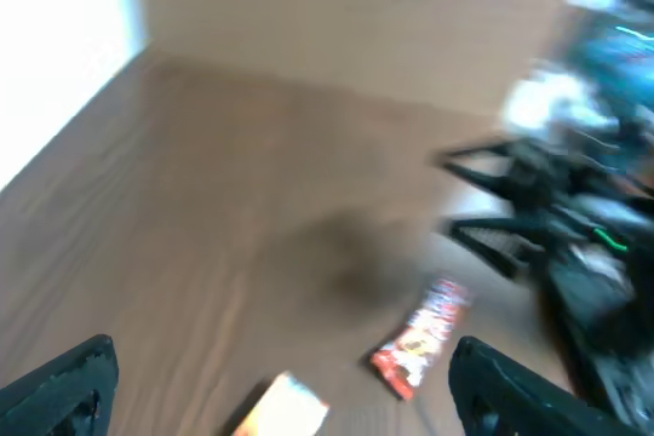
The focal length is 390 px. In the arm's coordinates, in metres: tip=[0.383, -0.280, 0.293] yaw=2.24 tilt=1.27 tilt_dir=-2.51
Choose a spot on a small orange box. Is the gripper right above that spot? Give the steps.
Small orange box: pixel (284, 411)
Going straight down, the gripper lands: below the image
Offset right in the image ≈ 0.035 m
Offset up in the image ≈ 0.087 m
Image right, in the arm's axes = (cos(yaw), sin(yaw)) = (cos(2.24), sin(2.24)) = (-0.620, 0.784)
Image up, in the arm's axes = (-sin(yaw), cos(yaw)) = (-0.784, -0.620)
Move = offset right × image right + offset up × image up = 0.035 × (-0.620, 0.784) + 0.087 × (-0.784, -0.620) = (-0.090, -0.026) m
New position = tip + move = (0.383, -0.280) + (-0.090, -0.026) = (0.293, -0.306) m
Length of the move = √((-0.090)² + (-0.026)²) = 0.094 m
Lined up (within 0.02 m)? 0.094 ≥ 0.02, so no
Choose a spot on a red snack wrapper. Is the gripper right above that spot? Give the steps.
Red snack wrapper: pixel (422, 339)
Going straight down, the gripper lands: below the image
Offset right in the image ≈ 0.195 m
Offset up in the image ≈ 0.181 m
Image right, in the arm's axes = (cos(yaw), sin(yaw)) = (cos(2.24), sin(2.24)) = (-0.620, 0.784)
Image up, in the arm's axes = (-sin(yaw), cos(yaw)) = (-0.784, -0.620)
Move = offset right × image right + offset up × image up = 0.195 × (-0.620, 0.784) + 0.181 × (-0.784, -0.620) = (-0.263, 0.041) m
New position = tip + move = (0.383, -0.280) + (-0.263, 0.041) = (0.120, -0.239) m
Length of the move = √((-0.263)² + 0.041²) = 0.266 m
Lined up (within 0.02 m)? 0.266 ≥ 0.02, so no
